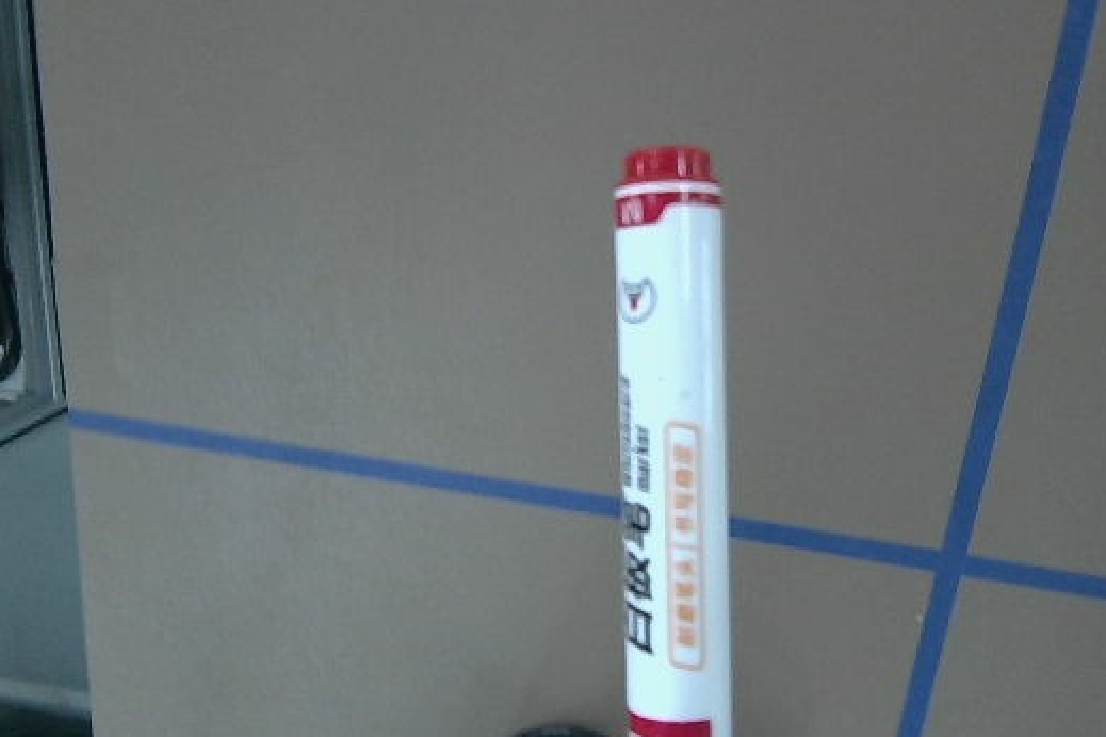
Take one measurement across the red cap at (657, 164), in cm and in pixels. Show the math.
Physical size ≈ 1.0 cm
Edges: (627, 164), (710, 164)
Apparent size = 710 - 627 = 83 px
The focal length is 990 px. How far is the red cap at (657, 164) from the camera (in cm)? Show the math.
Distance from the camera = focal length × physical size / apparent size = 990 × 1.0 / 83 = 11.9 cm
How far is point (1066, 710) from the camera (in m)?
0.457
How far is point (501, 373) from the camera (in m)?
0.423
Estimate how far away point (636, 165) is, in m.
0.122
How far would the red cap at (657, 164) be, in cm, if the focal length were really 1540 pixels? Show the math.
Distance from the camera = focal length × physical size / apparent size = 1540 × 1.0 / 83 = 18.6 cm
